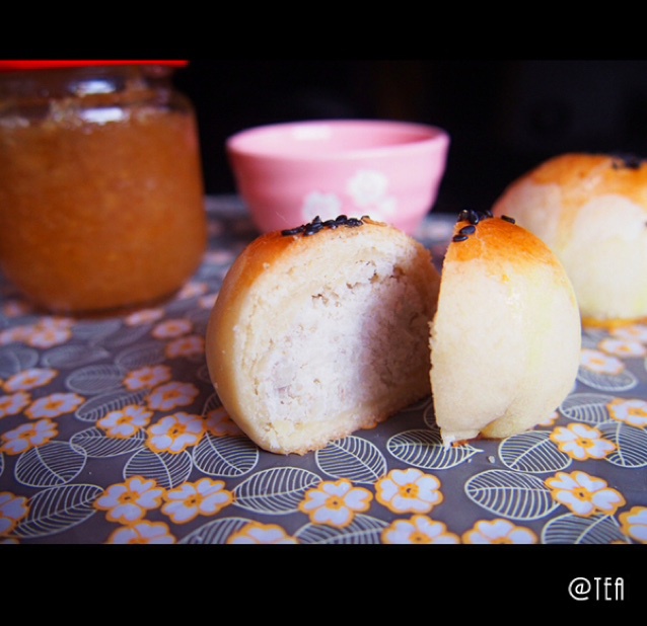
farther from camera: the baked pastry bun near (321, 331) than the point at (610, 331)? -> No
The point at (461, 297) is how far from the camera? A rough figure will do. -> Approximately 19 cm
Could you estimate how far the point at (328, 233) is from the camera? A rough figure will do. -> Approximately 20 cm
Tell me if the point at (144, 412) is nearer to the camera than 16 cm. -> No
